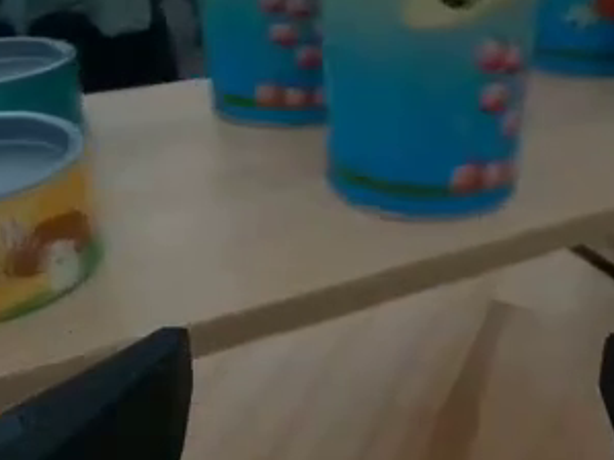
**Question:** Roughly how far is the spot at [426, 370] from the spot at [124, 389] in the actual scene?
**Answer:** roughly 29.8 cm

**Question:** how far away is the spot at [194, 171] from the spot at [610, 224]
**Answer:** roughly 14.6 cm

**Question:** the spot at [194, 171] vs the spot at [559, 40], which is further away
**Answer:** the spot at [559, 40]

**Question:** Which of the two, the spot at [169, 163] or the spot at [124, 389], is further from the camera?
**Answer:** the spot at [169, 163]

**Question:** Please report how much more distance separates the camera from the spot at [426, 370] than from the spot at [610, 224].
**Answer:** roughly 14.8 cm

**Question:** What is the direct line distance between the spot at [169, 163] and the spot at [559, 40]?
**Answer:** roughly 20.3 cm

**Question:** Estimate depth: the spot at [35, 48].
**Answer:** roughly 27.7 cm

